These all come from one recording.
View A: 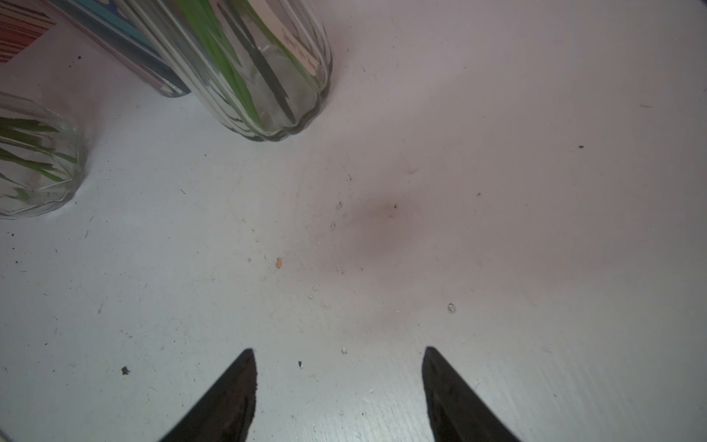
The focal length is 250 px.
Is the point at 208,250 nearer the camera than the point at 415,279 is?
No
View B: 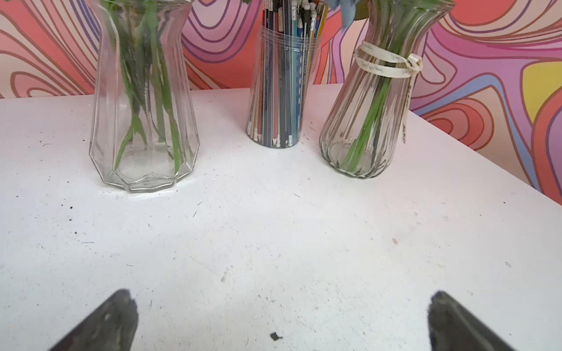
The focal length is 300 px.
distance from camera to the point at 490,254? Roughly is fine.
14 inches
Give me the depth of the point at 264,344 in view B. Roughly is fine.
9 inches
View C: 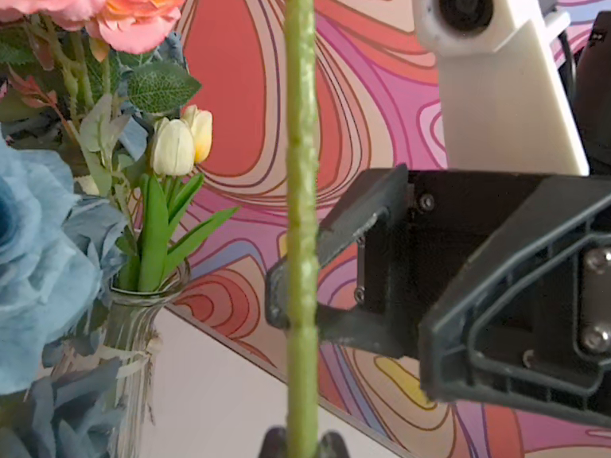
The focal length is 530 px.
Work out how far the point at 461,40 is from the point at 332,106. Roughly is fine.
20 inches
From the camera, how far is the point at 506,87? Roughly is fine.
8 inches
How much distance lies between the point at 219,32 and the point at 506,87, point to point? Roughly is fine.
24 inches
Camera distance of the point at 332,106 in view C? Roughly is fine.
27 inches
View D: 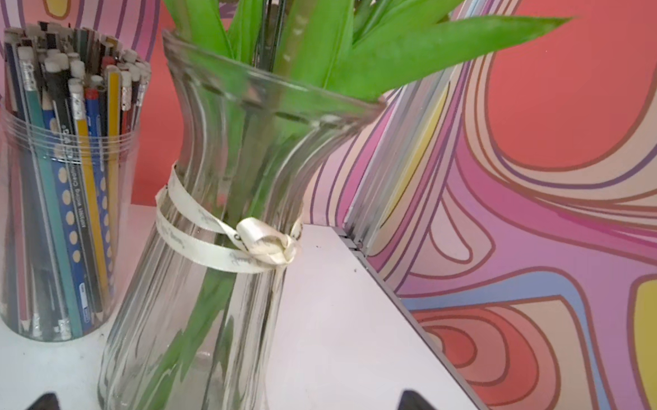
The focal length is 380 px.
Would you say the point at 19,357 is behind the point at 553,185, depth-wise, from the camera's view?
No
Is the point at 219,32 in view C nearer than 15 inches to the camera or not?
No
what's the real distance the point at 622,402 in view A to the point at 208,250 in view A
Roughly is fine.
11 inches
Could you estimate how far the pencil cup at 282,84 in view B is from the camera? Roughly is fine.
15 inches
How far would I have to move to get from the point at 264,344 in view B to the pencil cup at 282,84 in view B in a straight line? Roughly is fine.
11 inches
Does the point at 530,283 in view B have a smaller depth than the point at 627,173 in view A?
No
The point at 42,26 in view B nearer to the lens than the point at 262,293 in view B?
No
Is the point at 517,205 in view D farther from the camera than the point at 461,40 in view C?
Yes
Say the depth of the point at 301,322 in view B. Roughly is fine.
10 inches
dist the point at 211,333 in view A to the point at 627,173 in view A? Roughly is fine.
12 inches
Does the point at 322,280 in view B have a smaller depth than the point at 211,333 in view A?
No
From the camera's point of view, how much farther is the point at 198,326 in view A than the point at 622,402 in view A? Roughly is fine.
3 inches
